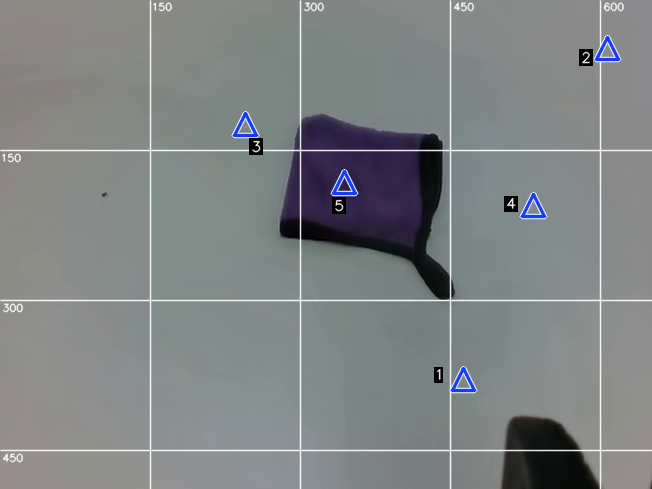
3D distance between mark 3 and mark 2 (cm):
33.8
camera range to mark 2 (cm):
70.7
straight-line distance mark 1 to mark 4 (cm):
16.5
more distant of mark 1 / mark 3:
mark 3
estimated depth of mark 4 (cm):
59.7
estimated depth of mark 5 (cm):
58.7
